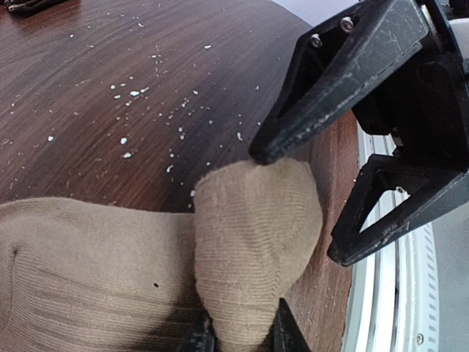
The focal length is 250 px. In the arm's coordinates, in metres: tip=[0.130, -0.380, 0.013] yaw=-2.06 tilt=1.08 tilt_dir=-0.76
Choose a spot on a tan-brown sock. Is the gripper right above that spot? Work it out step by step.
Tan-brown sock: pixel (259, 218)
Going straight down, the gripper lands at: (232, 310)
Offset right in the picture: about -0.012 m, after correcting for the viewing angle (in raw pixels, the point is right of the landing spot)
Offset up in the picture: about 0.024 m
Picture right, in the arm's axes = (cos(yaw), sin(yaw)) = (cos(-2.06), sin(-2.06)) = (-0.470, -0.883)
Picture up, in the arm's axes = (-sin(yaw), cos(yaw)) = (0.883, -0.470)
Move = offset right * picture right + offset up * picture up = -0.012 * (-0.470, -0.883) + 0.024 * (0.883, -0.470) = (0.027, -0.001) m
New position = tip + move = (0.130, -0.380) + (0.027, -0.001) = (0.157, -0.381) m
Distance to move = sqrt(0.027^2 + (-0.001)^2) = 0.027 m
Lined up (within 0.02 m)? 0.027 >= 0.02, so no
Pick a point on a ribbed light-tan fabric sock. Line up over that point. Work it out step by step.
Ribbed light-tan fabric sock: pixel (97, 278)
Going straight down, the gripper lands at: (232, 310)
Offset right in the picture: about -0.060 m
Offset up in the picture: about 0.004 m
Picture right, in the arm's axes = (cos(yaw), sin(yaw)) = (cos(-2.06), sin(-2.06)) = (-0.470, -0.883)
Picture up, in the arm's axes = (-sin(yaw), cos(yaw)) = (0.883, -0.470)
Move = offset right * picture right + offset up * picture up = -0.060 * (-0.470, -0.883) + 0.004 * (0.883, -0.470) = (0.032, 0.051) m
New position = tip + move = (0.130, -0.380) + (0.032, 0.051) = (0.162, -0.329) m
Distance to move = sqrt(0.032^2 + 0.051^2) = 0.060 m
Lined up before the move (within 0.02 m)? 0.060 >= 0.02, so no
